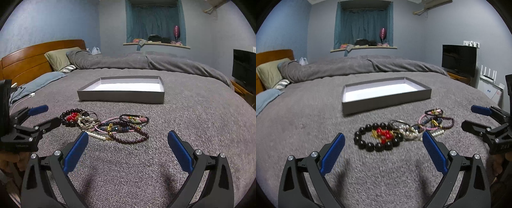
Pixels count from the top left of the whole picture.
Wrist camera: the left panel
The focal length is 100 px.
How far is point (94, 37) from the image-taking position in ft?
6.38

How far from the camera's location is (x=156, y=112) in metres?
0.23

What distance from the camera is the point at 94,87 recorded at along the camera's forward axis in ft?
1.43

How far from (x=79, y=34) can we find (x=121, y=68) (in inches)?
62.69

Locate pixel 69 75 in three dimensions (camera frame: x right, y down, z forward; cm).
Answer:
(-57.3, -29.2, 84.1)

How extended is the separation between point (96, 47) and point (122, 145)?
2583mm

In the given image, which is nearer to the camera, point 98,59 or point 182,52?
point 98,59

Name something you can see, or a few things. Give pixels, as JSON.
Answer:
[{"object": "dark red bead bracelet", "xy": [129, 137]}]

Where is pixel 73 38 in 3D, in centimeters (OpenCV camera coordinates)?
(-104.0, -128.1, 139.0)

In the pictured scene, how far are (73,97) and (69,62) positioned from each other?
1.09 m

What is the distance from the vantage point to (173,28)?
6.208 ft

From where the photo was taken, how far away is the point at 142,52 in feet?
4.01

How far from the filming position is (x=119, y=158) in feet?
0.45

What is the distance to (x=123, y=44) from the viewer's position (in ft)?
6.90

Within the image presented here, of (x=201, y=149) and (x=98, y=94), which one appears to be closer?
(x=201, y=149)

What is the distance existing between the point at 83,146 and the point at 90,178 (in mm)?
70

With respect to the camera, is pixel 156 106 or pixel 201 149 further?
pixel 156 106

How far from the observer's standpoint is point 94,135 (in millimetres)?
167
